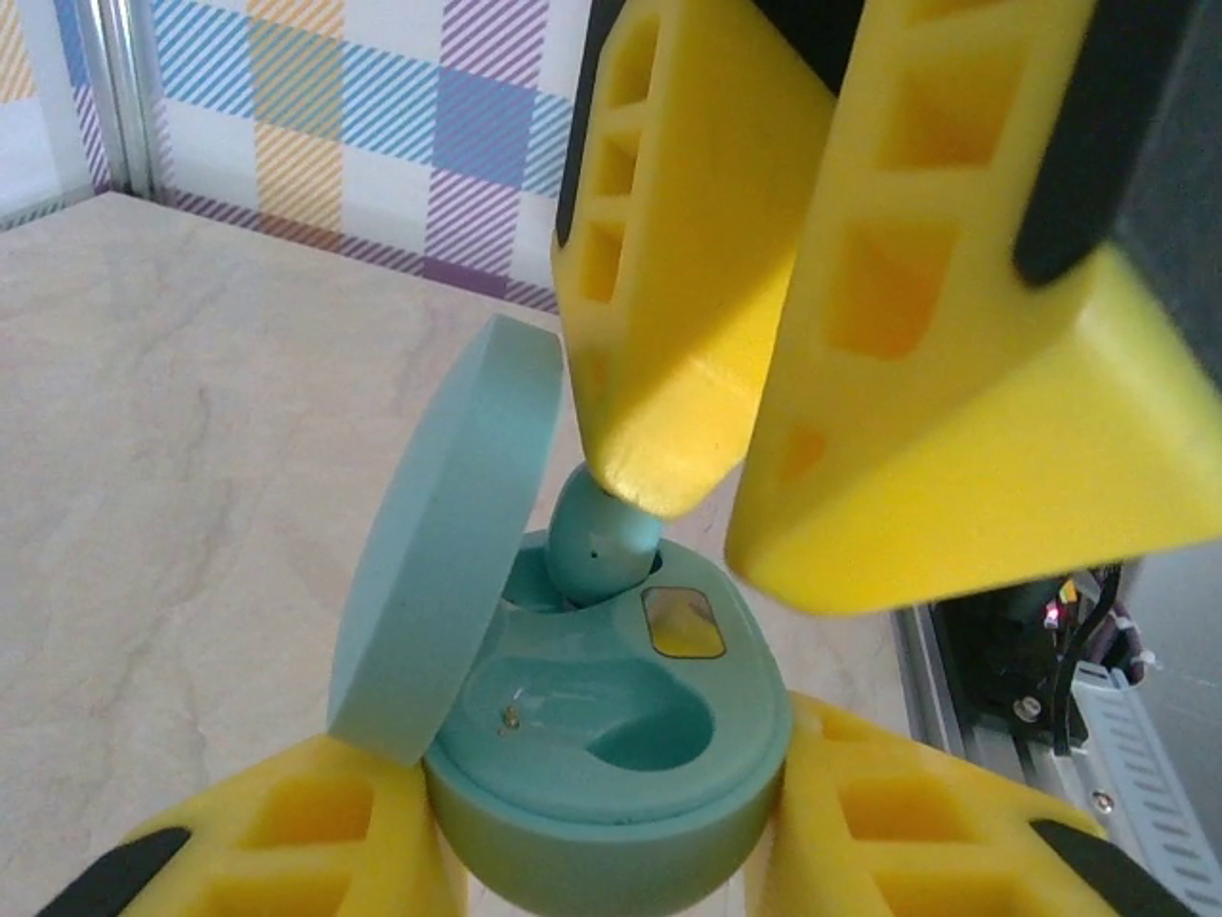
Operator: Give the 3D coordinates of the pale blue earbud relative to the camera origin, in millimetres, with the axis convention x right, y down, z forward.
Robot: [0, 11, 93]
Operator: What translation vector, in millimetres, points from the camera to the lid? Axes: x right, y down, z forward.
Robot: [-13, 7, 64]
